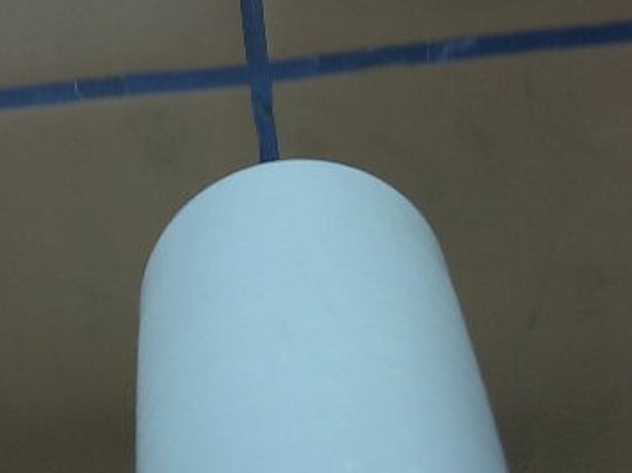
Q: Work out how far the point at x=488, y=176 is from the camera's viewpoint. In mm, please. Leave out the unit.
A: 385
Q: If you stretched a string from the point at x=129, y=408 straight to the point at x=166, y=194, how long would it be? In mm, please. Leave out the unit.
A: 105
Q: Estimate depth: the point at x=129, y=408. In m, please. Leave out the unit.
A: 0.39
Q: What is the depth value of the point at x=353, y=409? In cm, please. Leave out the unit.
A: 12
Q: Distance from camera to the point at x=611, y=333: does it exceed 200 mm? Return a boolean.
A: True
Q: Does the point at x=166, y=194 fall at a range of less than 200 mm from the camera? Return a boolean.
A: False
